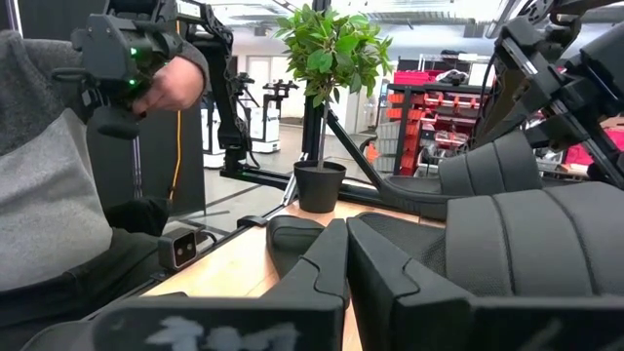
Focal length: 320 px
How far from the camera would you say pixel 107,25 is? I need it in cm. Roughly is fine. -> Depth: 29 cm.
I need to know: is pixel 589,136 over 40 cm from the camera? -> no
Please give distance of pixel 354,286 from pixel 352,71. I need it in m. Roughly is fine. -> 0.53 m or so.
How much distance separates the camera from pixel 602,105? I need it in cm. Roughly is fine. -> 27 cm or so.
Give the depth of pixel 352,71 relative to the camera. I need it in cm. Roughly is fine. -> Roughly 57 cm.
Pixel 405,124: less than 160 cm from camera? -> no
